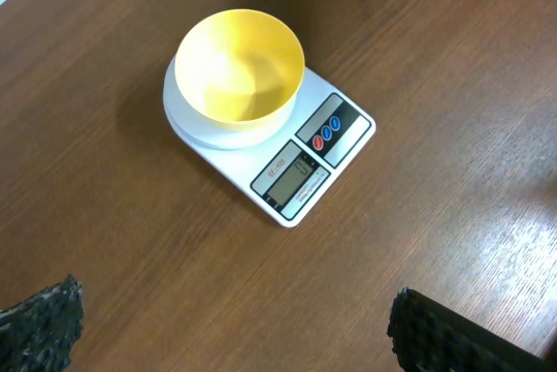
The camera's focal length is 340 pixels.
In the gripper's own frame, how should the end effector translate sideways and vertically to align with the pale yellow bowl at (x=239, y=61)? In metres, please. Left 0.002m; up 0.035m
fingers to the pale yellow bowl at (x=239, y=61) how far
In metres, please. 0.309m
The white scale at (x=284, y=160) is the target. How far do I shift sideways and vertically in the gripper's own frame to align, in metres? Right 0.044m; down 0.057m
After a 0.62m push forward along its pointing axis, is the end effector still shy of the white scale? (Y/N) N
